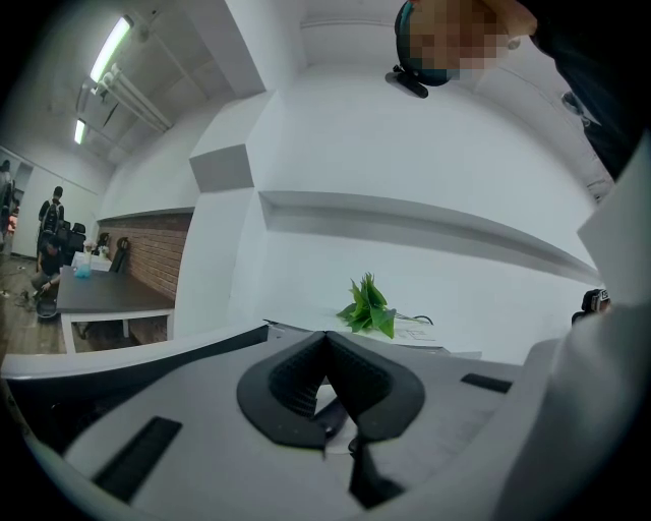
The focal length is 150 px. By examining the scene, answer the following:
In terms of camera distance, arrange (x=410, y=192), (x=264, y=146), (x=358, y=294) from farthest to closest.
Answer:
(x=264, y=146), (x=410, y=192), (x=358, y=294)

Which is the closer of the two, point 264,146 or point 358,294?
point 358,294

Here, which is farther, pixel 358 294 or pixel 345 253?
pixel 345 253

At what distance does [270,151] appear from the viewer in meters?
0.69

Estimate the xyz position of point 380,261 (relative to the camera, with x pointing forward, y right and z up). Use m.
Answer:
(0.704, 0.262, -0.010)

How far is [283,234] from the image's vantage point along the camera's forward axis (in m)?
0.78

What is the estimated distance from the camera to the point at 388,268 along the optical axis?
695 millimetres

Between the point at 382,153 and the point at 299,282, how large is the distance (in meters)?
0.75

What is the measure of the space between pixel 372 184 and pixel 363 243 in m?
0.27

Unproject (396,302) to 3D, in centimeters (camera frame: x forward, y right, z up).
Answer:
(66.3, 32.7, -20.5)

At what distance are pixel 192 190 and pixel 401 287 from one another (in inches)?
55.40

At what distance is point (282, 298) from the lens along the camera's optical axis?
2.376 feet

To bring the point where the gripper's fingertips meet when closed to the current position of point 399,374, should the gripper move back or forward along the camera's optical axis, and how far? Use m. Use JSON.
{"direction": "back", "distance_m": 0.056}

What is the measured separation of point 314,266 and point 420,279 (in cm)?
51.8

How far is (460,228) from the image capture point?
0.68 meters

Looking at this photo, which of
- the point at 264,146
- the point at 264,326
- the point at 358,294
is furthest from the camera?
the point at 264,146

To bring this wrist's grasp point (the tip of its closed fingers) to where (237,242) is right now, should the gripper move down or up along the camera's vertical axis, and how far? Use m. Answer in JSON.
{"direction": "up", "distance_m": 0.122}

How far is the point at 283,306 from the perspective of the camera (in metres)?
0.72

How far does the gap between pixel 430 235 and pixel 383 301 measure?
597mm

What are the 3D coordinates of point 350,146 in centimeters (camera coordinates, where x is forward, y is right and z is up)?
(65.2, 12.1, 55.7)

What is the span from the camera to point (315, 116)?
0.72 metres

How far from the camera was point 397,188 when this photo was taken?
1.930 ft

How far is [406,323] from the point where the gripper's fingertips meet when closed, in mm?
352

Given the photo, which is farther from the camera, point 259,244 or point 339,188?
point 259,244

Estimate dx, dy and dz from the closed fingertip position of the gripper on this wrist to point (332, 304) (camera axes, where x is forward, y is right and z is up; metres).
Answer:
(0.584, 0.021, -0.160)

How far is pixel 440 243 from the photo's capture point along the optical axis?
0.68m

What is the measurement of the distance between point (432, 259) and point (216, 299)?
1.02m
